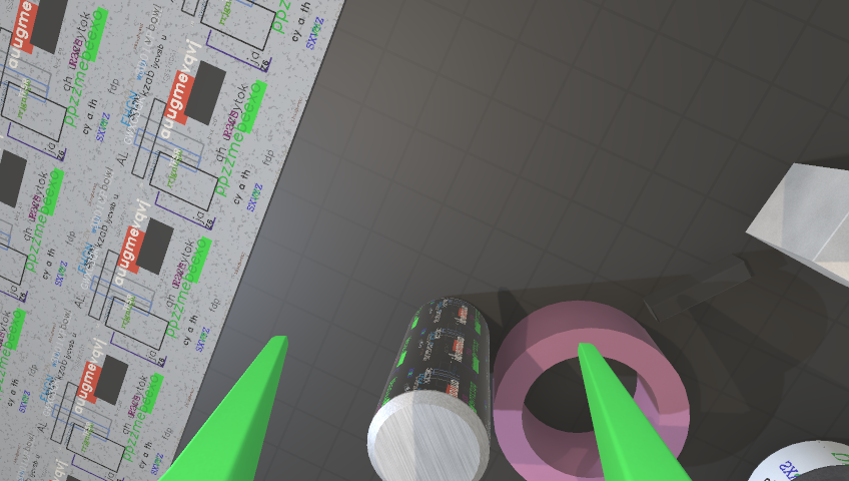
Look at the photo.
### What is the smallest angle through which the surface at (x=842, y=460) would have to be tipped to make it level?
89°

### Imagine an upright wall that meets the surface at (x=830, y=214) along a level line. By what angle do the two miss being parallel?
0°

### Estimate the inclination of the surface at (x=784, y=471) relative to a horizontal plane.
90°

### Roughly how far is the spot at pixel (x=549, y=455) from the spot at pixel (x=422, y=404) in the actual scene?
14.3 cm

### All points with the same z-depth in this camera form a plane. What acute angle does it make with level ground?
14°

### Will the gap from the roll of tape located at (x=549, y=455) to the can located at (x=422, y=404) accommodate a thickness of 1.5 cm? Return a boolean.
False

